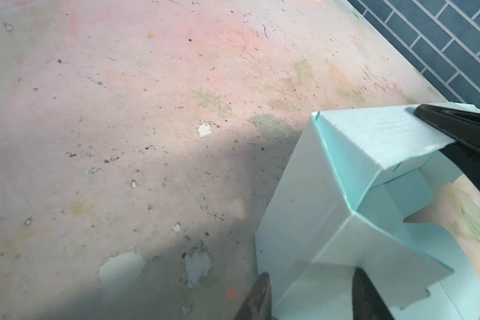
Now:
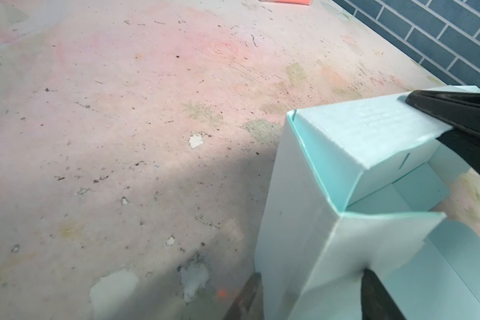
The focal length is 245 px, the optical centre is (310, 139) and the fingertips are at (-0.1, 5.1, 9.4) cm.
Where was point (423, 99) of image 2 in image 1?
[429, 112]
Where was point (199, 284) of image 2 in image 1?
[202, 272]
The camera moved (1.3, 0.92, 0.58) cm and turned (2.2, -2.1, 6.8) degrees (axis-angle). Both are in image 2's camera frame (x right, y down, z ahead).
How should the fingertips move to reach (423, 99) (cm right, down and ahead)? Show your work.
In image 1: (429, 112)
Lens distortion: small, but non-square pixels can throw off triangulation
Depth ≈ 12.2 cm
Right of the camera = (x − centre x) × depth ÷ focal length = (423 − 310) × 12.2 ÷ 245 = 5.6 cm
Down from the camera = (y − centre y) × depth ÷ focal length = (99 − 139) × 12.2 ÷ 245 = -2.0 cm
Offset = (right, down, depth) − fingertips = (5.6, -2.0, 12.2) − (-0.1, 5.1, 9.4) = (5.7, -7.1, 2.8) cm
Would the fingertips close on that exact spot? no
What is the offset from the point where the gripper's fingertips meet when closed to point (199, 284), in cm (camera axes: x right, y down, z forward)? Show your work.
In image 1: (202, 272)
Lens distortion: small
Corrected for the turn = (202, 272) rotated by (-2.2, 2.1, -6.8) degrees = (227, 294)
Parallax in x = 227 − 199 = 28 px
Pixels from centre = 227 − 310 = -83 px
Depth = (focal length × move right − pixels from centre × move ahead) ÷ parallax = (245 × 1.3 − (-83) × 0.58) ÷ 28 = (318.5 − (-48.14)) ÷ 28 = 366.64 ÷ 28 = 13.1 cm
Right of the camera ≈ -5.9 cm
Down from the camera ≈ 7.2 cm
Offset = (right, down, depth) − fingertips = (-5.9, 7.2, 13.1) − (-0.1, 5.1, 9.4) = (-5.8, 2.1, 3.7) cm
Would the fingertips close on that exact spot? no
